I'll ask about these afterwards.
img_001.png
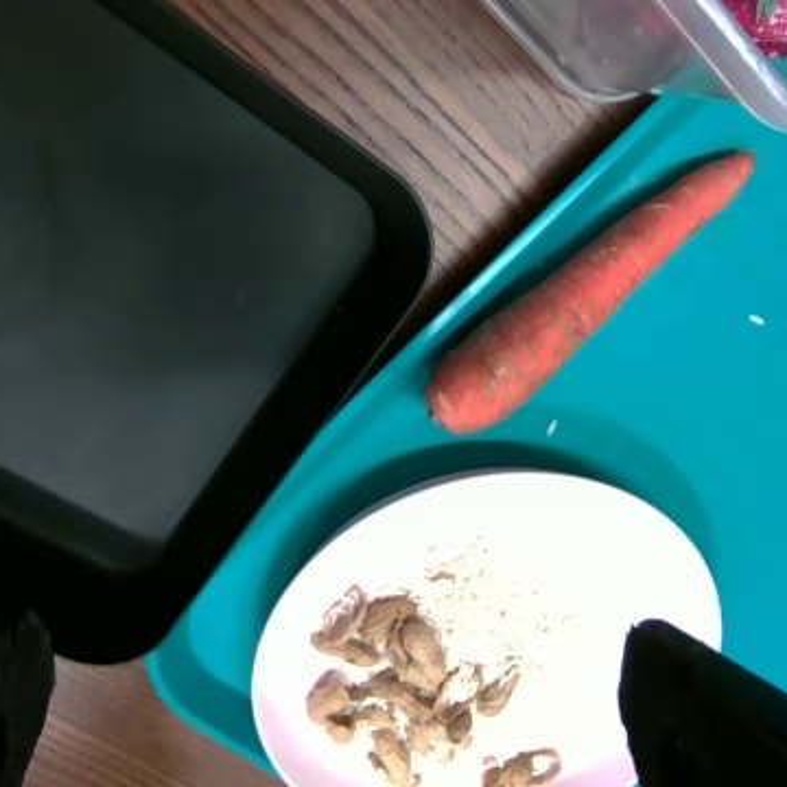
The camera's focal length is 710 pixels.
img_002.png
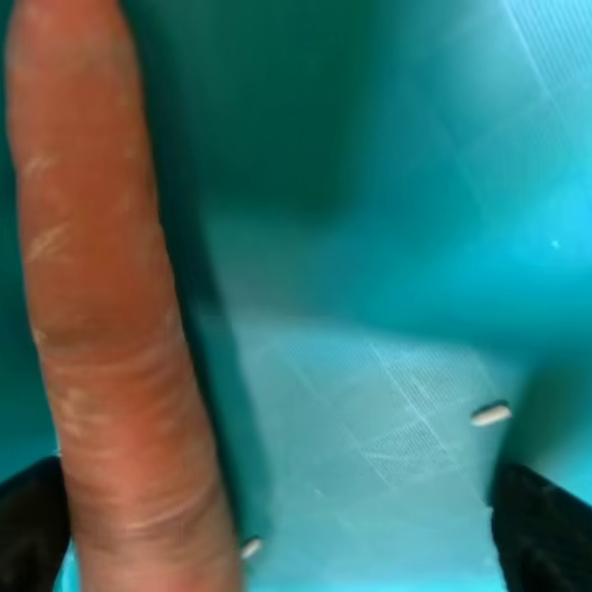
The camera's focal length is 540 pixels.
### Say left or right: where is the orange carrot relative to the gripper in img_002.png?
left

